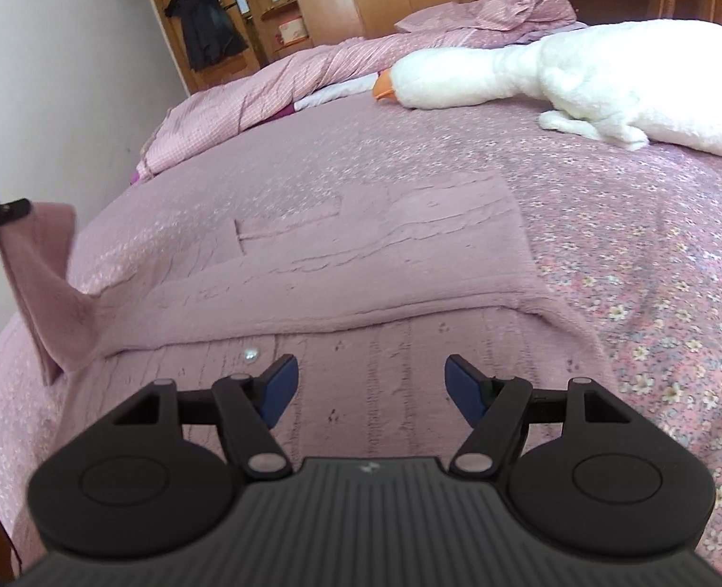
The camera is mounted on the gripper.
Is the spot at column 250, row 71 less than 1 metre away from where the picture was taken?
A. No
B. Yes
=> A. No
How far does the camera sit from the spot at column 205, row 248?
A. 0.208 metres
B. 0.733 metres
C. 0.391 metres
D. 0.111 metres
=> C. 0.391 metres
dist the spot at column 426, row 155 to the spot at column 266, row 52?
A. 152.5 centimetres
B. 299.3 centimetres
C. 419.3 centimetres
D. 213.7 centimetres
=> B. 299.3 centimetres
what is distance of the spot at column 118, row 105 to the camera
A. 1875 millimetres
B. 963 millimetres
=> A. 1875 millimetres
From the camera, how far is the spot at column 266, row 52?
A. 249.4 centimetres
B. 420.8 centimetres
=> A. 249.4 centimetres
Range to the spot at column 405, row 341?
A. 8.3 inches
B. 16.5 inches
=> A. 8.3 inches
